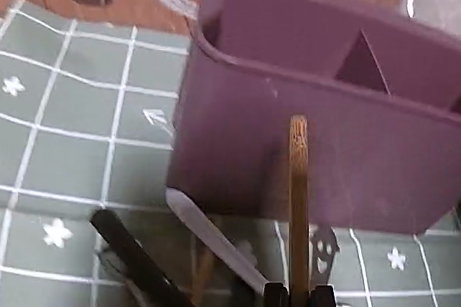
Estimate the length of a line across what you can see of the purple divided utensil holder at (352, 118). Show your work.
Real size ≈ 13.4 cm
Opposite edges: (330, 226), (374, 4)
Size in pixels = √((374 − 330)² + (226 − 4)²) = 226 px
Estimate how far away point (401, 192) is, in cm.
24.4
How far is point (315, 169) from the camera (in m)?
0.220
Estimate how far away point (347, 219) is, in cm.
25.9
